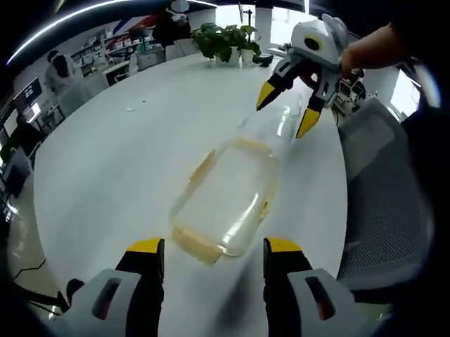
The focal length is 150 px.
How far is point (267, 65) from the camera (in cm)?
75.6
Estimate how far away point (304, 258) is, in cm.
7.0
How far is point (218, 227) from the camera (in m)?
0.18
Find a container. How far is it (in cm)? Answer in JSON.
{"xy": [219, 210], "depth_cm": 19.2}
